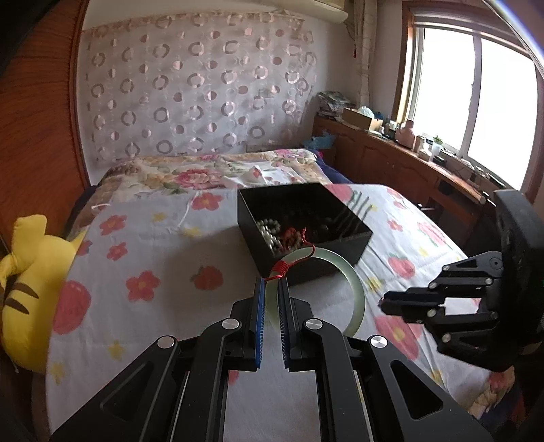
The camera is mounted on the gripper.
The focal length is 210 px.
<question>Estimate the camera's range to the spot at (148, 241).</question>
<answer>25.5 cm</answer>
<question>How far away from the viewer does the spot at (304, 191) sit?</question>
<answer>30.4 cm</answer>
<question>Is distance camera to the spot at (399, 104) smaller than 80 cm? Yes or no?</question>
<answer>no</answer>
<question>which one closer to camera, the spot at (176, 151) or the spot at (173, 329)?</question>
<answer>the spot at (173, 329)</answer>
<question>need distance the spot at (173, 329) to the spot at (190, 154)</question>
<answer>203.2 cm</answer>
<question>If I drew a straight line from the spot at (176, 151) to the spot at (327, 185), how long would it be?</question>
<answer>184.1 cm</answer>
